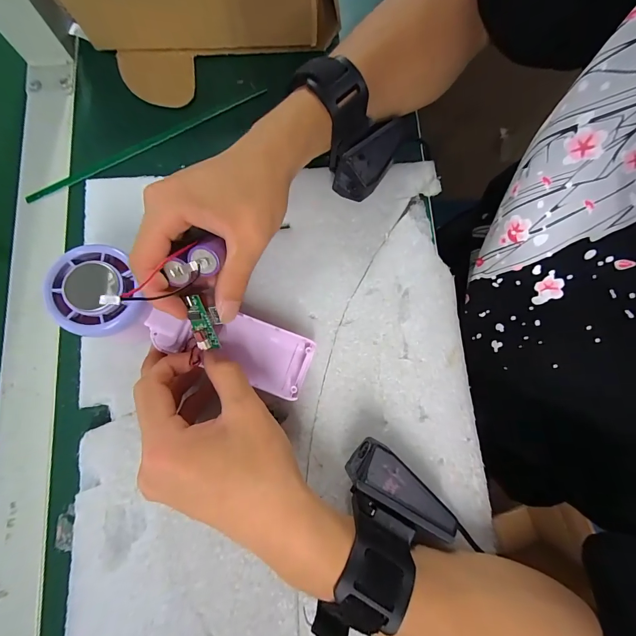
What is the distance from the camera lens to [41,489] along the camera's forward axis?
0.793ft

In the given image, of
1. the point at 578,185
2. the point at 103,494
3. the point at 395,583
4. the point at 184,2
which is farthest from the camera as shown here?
the point at 184,2

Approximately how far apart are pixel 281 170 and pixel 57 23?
274 mm

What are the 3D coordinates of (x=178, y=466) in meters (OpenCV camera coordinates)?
(-0.069, 0.073, 0.168)

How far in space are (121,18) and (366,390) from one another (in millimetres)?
355

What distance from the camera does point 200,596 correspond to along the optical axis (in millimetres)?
220

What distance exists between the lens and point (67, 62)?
30.2cm

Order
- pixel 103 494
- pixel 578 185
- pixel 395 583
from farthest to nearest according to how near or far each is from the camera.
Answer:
pixel 103 494 > pixel 578 185 > pixel 395 583

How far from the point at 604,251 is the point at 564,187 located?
4.5 centimetres

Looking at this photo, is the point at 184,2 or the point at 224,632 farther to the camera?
the point at 184,2

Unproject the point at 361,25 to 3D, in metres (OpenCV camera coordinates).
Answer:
(0.032, -0.214, 0.248)

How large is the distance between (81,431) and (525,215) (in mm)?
343

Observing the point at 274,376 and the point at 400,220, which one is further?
the point at 400,220

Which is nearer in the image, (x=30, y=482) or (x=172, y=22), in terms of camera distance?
(x=30, y=482)

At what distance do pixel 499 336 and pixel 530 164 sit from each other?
11.9cm

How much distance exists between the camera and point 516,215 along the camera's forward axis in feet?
0.74

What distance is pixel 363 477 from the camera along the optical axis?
0.20m

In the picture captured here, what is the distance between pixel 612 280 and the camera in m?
0.19

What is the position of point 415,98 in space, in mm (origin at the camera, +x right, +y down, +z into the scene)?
(79, -178, 274)

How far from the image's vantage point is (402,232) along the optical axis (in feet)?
0.89

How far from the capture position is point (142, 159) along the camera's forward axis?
11.35 inches

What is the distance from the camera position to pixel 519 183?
0.22 metres

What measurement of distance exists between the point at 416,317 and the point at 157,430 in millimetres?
188
